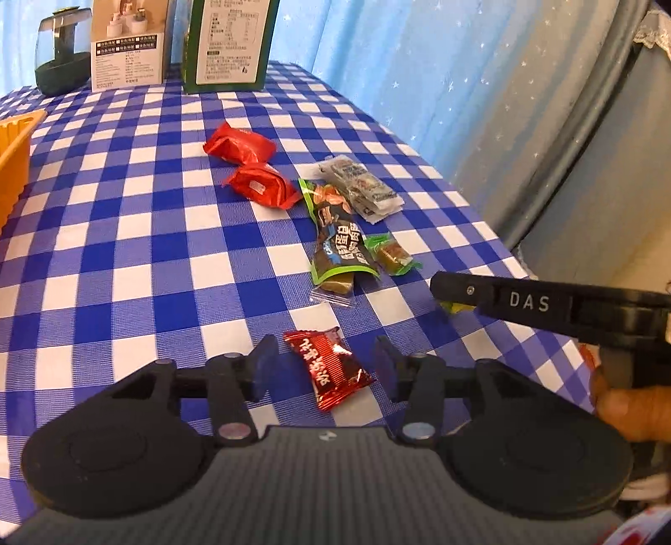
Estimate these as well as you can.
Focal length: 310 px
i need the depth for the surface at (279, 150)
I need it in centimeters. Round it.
32cm
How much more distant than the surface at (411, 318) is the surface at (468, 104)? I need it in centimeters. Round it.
60cm
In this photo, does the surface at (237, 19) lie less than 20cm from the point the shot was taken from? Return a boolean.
False
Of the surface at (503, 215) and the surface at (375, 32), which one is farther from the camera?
The surface at (503, 215)
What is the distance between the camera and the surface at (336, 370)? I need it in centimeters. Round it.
15cm
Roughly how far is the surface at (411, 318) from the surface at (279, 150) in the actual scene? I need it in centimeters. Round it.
22cm
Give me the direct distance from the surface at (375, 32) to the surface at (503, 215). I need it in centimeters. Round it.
81cm
